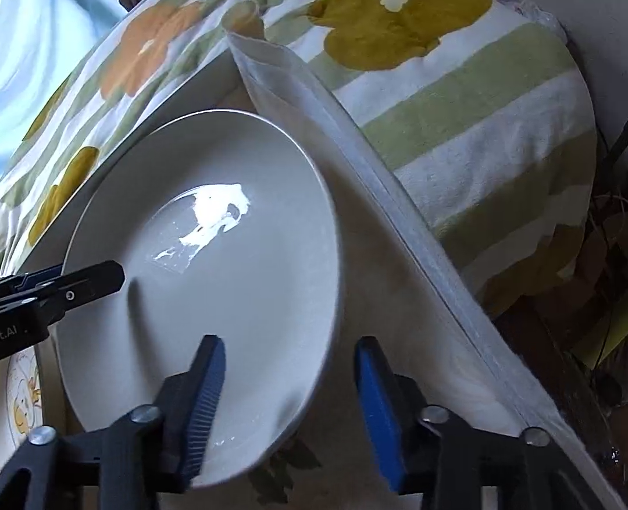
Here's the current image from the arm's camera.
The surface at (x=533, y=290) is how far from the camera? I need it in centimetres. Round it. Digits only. 52
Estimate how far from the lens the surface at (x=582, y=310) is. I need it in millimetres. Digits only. 591
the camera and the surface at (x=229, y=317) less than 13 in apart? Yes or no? Yes.
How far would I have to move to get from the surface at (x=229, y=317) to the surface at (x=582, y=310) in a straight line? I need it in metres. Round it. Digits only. 0.75
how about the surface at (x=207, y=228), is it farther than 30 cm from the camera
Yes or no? No.
